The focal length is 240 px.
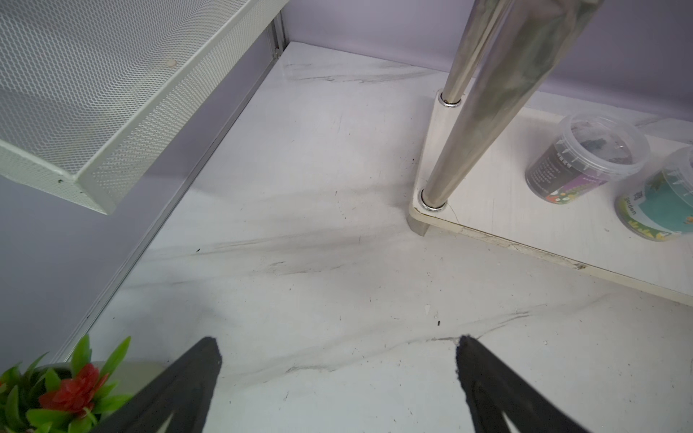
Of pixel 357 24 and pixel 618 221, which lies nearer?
pixel 618 221

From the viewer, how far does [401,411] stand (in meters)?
0.231

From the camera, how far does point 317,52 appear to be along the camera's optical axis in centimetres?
49.7

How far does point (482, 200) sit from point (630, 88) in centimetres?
44.0

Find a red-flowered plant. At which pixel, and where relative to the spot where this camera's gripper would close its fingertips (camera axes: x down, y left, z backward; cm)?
(68, 389), offset (4.9, 16.4, -5.1)

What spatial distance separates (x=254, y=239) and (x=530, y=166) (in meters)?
0.332

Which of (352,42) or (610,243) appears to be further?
(352,42)

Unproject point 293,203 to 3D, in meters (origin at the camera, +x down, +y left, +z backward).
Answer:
(-0.012, 0.065, -0.335)

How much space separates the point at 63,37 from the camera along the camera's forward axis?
0.205 metres

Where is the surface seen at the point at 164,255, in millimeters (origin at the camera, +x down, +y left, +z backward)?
(49, 219, -303)

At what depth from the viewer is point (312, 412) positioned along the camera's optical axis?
0.231 metres

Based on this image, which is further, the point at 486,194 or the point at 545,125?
the point at 545,125

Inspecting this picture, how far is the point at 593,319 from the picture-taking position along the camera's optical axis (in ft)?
0.876

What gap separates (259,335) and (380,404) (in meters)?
0.137

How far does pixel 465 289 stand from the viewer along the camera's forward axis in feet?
0.927

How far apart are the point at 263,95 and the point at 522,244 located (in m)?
0.437

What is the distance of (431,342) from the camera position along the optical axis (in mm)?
258

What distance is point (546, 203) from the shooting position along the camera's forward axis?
259 mm
